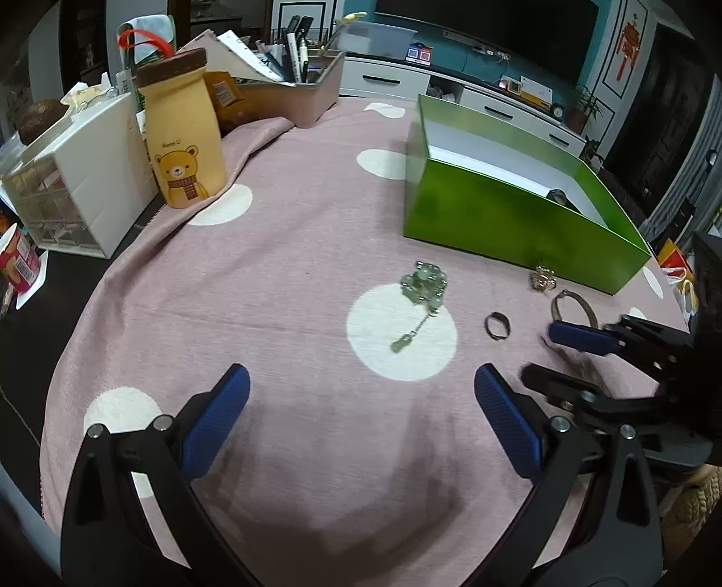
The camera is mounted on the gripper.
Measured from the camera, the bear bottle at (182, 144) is 16.9 cm away.
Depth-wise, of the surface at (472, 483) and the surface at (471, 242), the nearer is the surface at (472, 483).
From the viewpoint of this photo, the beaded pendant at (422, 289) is 18.6 cm away.
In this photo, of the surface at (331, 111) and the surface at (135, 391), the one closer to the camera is the surface at (135, 391).
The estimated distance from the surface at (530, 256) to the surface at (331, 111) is 36.7 cm.
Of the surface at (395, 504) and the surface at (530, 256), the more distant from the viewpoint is the surface at (530, 256).
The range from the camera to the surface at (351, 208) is 23.5 cm.
